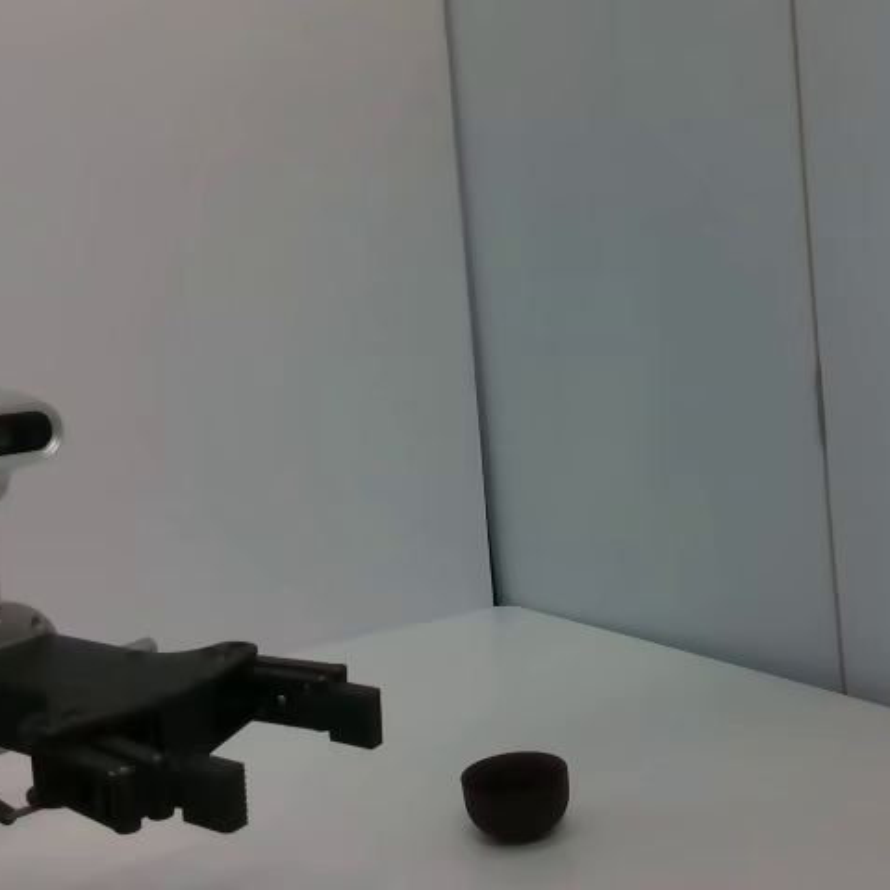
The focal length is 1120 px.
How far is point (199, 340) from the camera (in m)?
0.864
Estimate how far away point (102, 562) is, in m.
0.832
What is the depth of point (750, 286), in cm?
73.3
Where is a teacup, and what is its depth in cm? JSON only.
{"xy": [518, 792], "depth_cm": 51.3}
